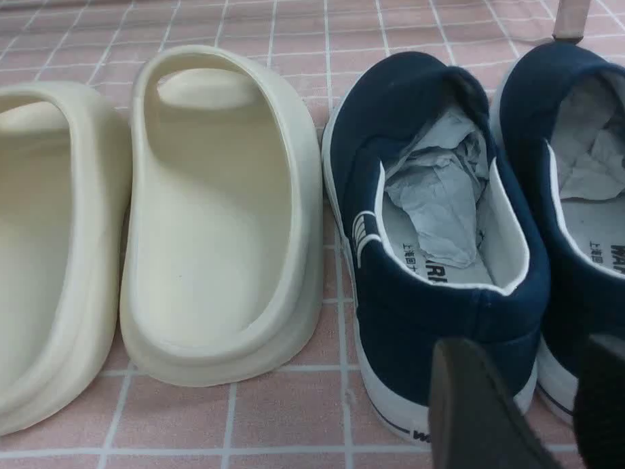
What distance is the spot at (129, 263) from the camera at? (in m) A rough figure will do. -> 0.28 m
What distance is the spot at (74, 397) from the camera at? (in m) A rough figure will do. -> 0.26 m
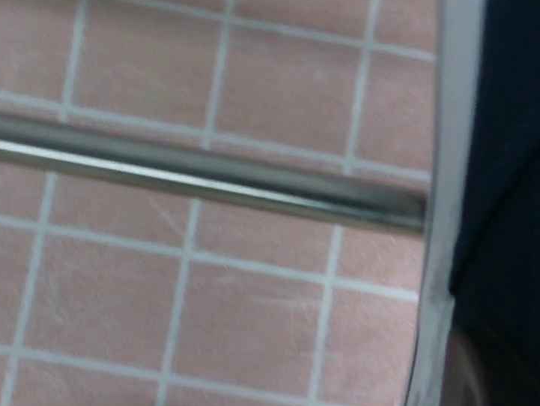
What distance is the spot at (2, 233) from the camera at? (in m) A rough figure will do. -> 0.22 m
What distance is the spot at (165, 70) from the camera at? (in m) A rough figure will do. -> 0.23 m
